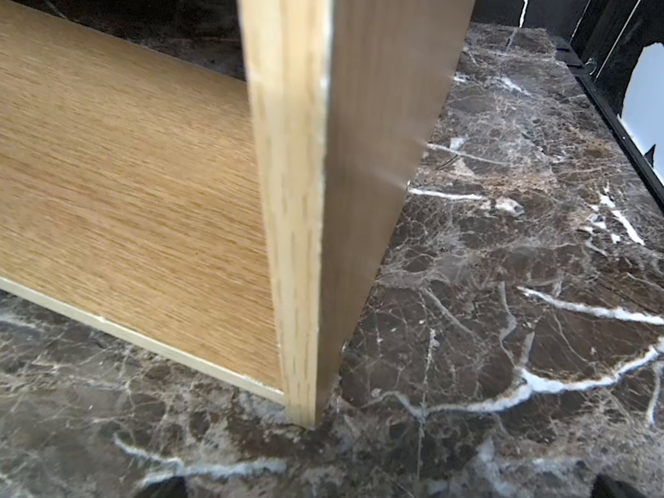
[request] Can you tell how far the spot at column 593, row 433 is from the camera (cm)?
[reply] 15.9 cm
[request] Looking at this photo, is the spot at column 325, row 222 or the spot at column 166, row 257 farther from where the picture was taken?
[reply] the spot at column 166, row 257
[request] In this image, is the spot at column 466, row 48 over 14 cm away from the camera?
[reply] yes
